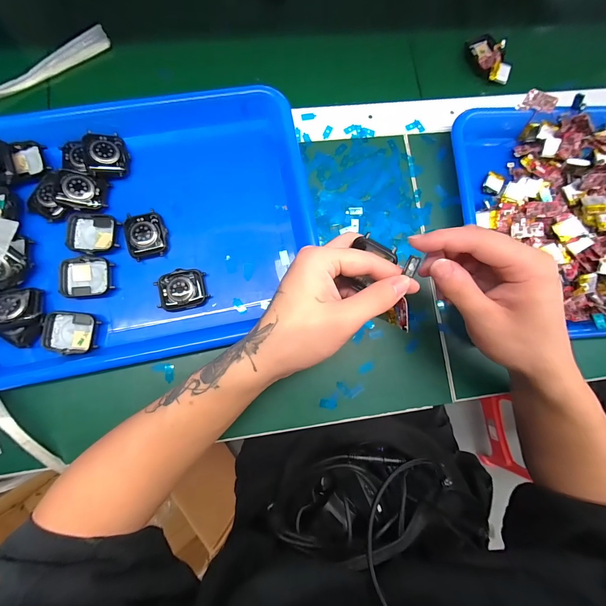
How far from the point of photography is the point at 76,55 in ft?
1.021

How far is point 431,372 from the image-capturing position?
30.1cm

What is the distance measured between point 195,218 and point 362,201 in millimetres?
178

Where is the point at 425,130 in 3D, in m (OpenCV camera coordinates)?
(0.141, -0.199, 0.331)

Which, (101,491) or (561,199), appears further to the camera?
(561,199)

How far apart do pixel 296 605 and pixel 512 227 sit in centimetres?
40.0

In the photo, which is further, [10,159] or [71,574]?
[10,159]

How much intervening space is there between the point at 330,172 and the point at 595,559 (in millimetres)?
394

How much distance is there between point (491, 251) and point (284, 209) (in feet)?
0.639

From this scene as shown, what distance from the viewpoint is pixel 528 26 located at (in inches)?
38.24

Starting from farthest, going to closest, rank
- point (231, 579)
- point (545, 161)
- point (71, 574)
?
point (545, 161) → point (231, 579) → point (71, 574)

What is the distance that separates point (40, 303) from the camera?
26.6cm

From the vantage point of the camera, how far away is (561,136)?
0.309 meters

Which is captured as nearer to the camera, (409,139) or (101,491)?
(101,491)

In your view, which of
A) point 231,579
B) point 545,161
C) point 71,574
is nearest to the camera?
point 71,574

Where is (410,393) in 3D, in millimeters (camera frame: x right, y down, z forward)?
(109, 92, 292)

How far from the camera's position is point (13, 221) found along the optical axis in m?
0.256

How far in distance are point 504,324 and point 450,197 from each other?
18.0 centimetres

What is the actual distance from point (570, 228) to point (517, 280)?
0.509 ft

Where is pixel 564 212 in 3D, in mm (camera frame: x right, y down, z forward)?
(259, -89, 284)

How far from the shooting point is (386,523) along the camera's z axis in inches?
11.97

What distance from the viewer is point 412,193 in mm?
321

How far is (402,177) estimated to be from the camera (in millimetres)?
323
